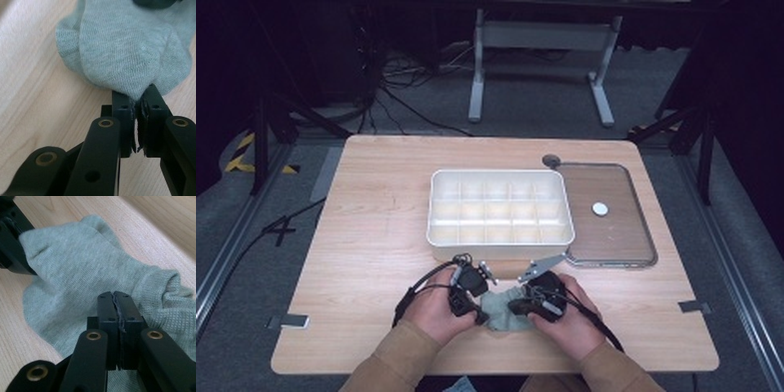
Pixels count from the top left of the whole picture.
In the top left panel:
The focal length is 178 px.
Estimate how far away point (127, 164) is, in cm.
11.8
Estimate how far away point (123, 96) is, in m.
0.084
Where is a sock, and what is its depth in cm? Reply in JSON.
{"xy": [126, 45], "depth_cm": 7.9}
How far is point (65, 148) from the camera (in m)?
0.107
